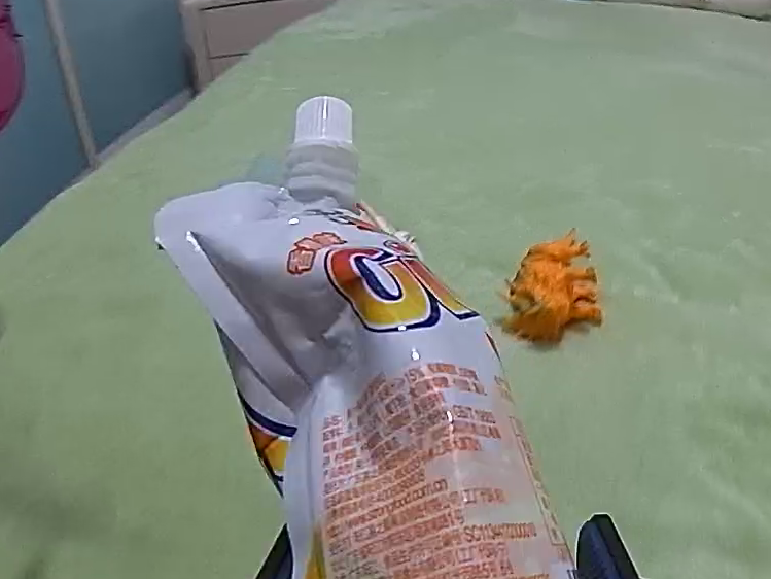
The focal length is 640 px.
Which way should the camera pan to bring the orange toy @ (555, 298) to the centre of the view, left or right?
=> right
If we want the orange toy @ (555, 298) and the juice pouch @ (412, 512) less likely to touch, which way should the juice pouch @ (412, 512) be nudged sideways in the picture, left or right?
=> left
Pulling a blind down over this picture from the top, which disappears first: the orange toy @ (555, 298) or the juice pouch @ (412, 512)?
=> the orange toy
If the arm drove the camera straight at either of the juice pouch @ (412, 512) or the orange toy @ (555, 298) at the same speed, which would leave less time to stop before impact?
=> the juice pouch
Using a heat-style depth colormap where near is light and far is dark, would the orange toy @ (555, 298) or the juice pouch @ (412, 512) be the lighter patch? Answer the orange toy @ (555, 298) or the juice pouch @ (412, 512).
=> the juice pouch
